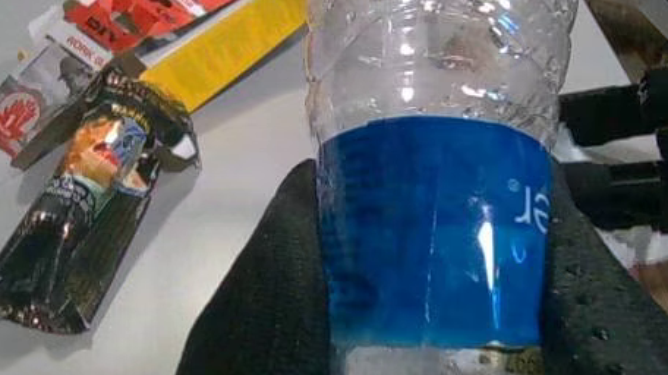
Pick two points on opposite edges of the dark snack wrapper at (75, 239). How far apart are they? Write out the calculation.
Actual size ≈ 10.5 cm
Endpoints: (26, 327), (160, 92)
Size in the image = √((160 - 26)² + (327 - 92)²) = 271 px
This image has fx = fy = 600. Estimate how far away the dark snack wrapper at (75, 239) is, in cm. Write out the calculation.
Depth = focal length × actual size / size in the image = 600 × 10.5 / 271 = 23.2 cm
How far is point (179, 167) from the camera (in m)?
0.273
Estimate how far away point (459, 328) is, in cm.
6.4
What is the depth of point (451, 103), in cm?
7.3
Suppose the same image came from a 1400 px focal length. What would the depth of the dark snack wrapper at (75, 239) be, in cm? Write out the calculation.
Depth = focal length × actual size / size in the image = 1400 × 10.5 / 271 = 54.2 cm
